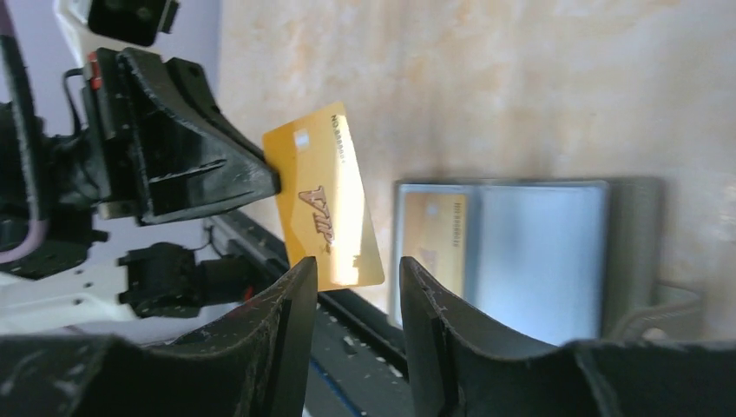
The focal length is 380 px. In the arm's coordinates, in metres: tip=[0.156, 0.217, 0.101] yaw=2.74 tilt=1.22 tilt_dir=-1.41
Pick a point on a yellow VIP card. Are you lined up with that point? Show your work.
Yellow VIP card: pixel (307, 147)
Where the gripper would land, going straight down: (487, 255)
Error right in the picture ≈ -0.035 m
Error up in the picture ≈ 0.052 m
Picture right, in the arm's axes = (cos(yaw), sin(yaw)) = (cos(2.74), sin(2.74)) = (-0.920, 0.391)
Picture up, in the arm's axes = (-sin(yaw), cos(yaw)) = (-0.391, -0.920)
Move = error right × picture right + error up × picture up = -0.035 × (-0.920, 0.391) + 0.052 × (-0.391, -0.920) = (0.012, -0.062) m
New position = tip + move = (0.156, 0.217) + (0.012, -0.062) = (0.168, 0.155) m
Distance to move = √(0.012² + (-0.062)²) = 0.063 m
Lined up (within 0.02 m)? 0.063 ≥ 0.02, so no
